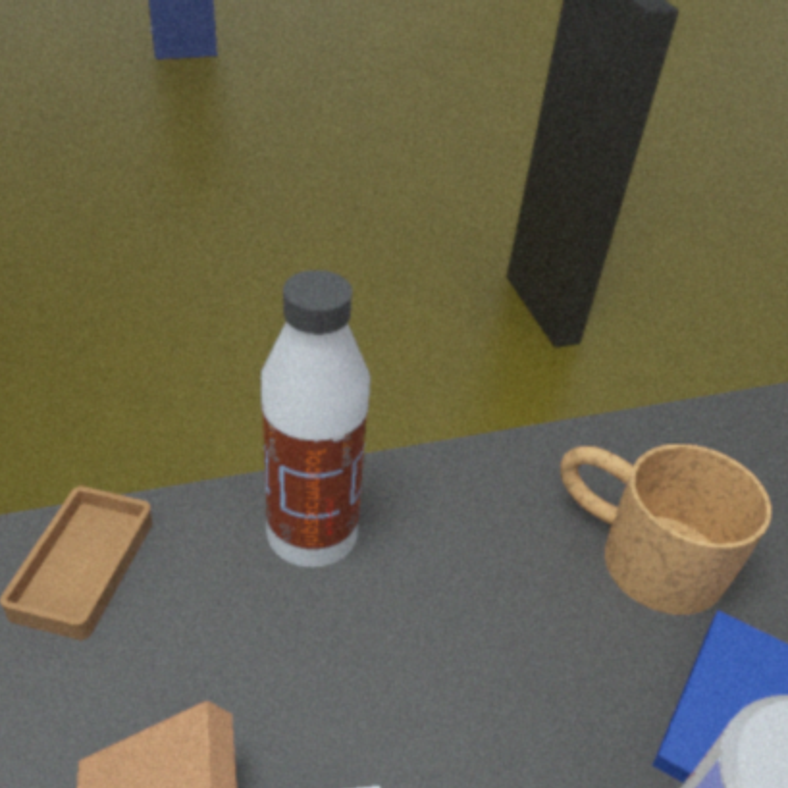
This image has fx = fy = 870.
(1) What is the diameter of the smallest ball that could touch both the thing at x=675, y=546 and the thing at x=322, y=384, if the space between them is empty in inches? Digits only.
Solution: 4.6
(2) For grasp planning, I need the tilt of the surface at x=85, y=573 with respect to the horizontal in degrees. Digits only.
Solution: 0
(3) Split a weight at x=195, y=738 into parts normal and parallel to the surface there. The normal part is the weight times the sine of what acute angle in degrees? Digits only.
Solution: 56
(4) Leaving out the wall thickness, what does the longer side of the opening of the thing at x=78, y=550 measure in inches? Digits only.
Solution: 3.1
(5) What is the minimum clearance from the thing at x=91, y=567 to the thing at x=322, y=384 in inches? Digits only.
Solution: 2.5
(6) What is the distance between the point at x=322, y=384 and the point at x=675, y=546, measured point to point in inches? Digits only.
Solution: 7.7
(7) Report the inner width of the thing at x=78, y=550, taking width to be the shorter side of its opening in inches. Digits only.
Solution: 1.6
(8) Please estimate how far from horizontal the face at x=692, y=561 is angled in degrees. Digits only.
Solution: 89
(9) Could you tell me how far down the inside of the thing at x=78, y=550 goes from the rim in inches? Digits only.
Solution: 0.4
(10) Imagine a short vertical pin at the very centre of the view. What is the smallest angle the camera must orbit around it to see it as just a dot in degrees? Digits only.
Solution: 49
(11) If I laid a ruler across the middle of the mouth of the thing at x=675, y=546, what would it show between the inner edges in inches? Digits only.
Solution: 2.6
